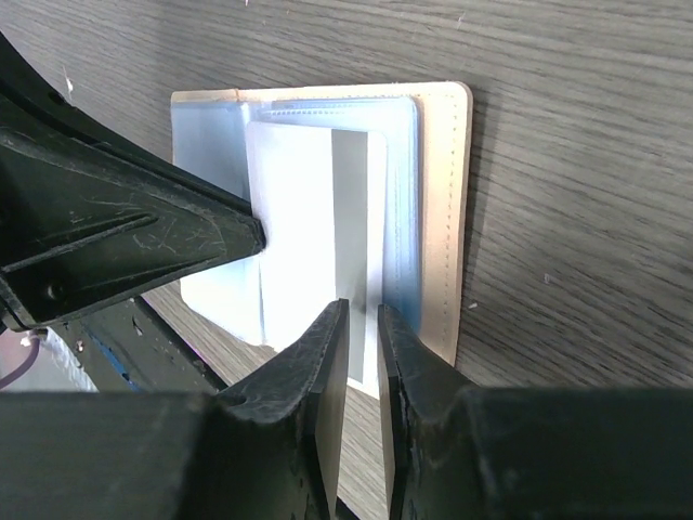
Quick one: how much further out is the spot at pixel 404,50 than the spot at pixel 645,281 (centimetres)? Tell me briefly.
Around 3 cm deeper.
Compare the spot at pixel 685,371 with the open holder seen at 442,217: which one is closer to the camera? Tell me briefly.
the spot at pixel 685,371
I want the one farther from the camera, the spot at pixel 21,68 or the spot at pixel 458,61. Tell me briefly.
The spot at pixel 21,68.
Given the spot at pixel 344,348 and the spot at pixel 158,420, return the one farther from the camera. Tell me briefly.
The spot at pixel 344,348 is farther.
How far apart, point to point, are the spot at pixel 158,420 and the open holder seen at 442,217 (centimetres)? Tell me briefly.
Around 11 cm.
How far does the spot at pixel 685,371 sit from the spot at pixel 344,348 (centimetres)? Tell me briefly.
Roughly 9 cm in a straight line.
